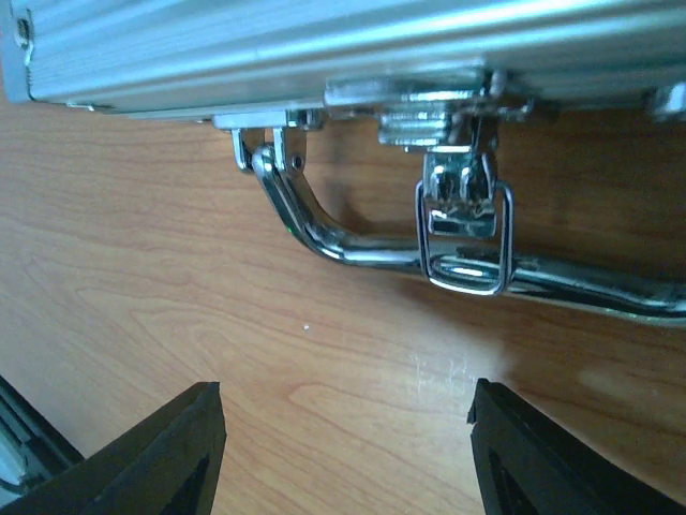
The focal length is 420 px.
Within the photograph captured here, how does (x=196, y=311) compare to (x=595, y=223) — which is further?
(x=196, y=311)

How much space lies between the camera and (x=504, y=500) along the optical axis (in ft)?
0.270

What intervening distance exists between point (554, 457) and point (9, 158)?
0.356 meters

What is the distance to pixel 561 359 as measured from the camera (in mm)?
96

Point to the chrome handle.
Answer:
(354, 248)

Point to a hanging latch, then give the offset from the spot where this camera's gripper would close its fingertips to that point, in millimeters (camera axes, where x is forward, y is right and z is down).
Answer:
[463,231], offset (-11, 23, -39)

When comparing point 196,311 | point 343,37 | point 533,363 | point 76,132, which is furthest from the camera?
point 76,132

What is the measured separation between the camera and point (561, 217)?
0.297ft

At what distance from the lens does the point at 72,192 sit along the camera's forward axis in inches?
9.19

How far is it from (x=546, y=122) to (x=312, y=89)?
0.171 feet

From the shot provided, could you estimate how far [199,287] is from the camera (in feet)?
0.574

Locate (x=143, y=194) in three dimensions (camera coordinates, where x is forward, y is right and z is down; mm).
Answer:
(190, -91, -28)

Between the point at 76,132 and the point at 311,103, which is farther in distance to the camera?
the point at 76,132

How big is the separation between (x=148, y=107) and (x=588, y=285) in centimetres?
10.4

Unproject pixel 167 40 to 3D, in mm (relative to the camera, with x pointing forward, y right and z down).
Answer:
(65, -27, -34)

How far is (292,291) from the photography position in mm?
144

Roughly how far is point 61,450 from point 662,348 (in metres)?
0.382

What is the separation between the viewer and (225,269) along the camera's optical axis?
0.536 ft

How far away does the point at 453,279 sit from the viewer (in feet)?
0.312
